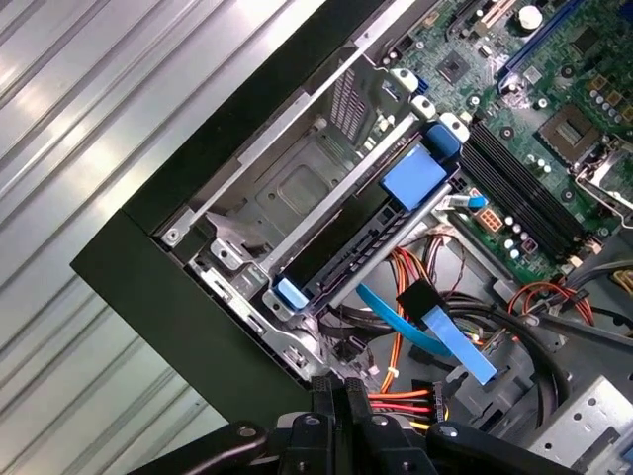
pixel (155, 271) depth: 6.9 inches
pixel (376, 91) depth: 8.5 inches
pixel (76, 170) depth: 13.7 inches
